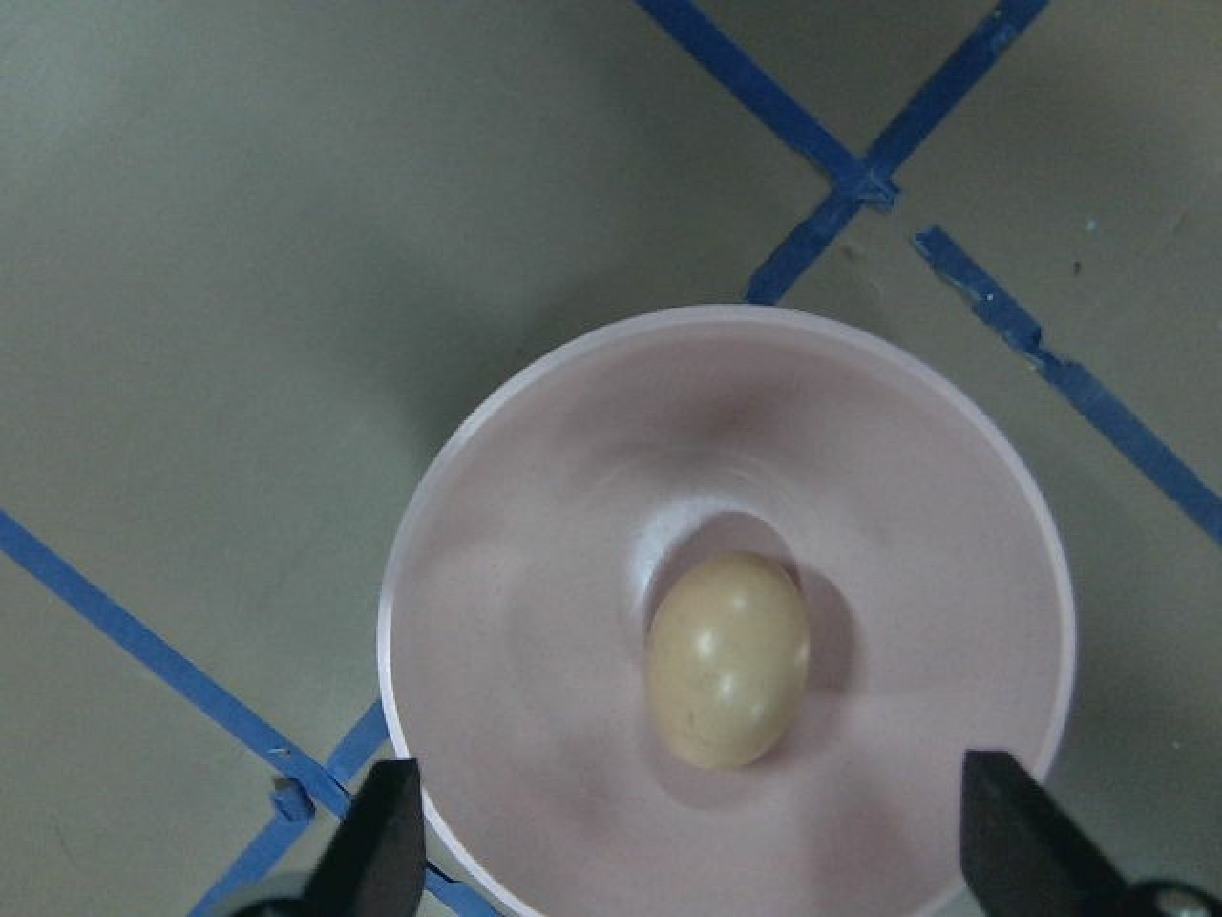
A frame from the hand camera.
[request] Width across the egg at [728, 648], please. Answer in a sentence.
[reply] A grasp on the egg at [728, 648] requires a jaw opening of about 1.6 inches.
